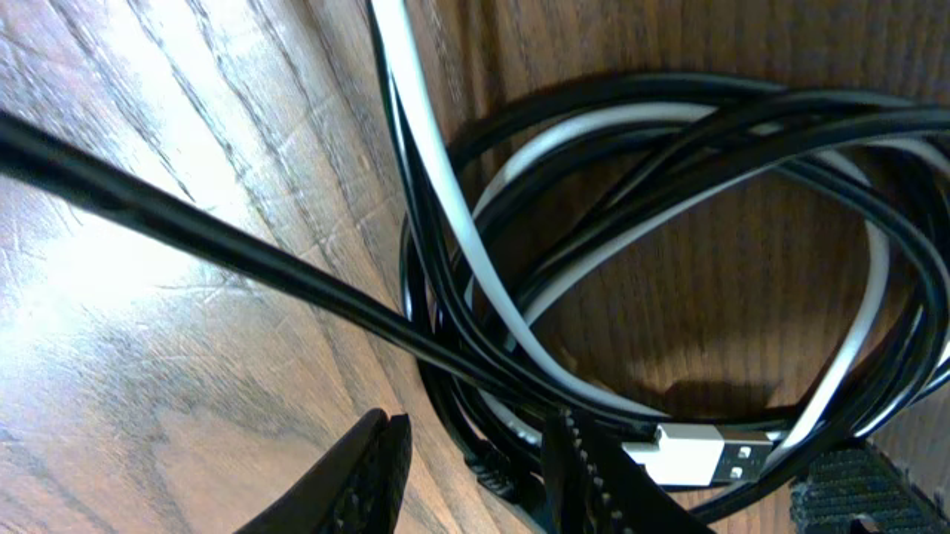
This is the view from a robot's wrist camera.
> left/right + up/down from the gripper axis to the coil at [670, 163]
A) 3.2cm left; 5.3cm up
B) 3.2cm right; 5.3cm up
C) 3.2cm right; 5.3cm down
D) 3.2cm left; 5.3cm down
B) 3.2cm right; 5.3cm up
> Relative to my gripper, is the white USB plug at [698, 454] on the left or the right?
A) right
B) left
A) right
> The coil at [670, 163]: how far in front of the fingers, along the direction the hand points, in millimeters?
7mm.
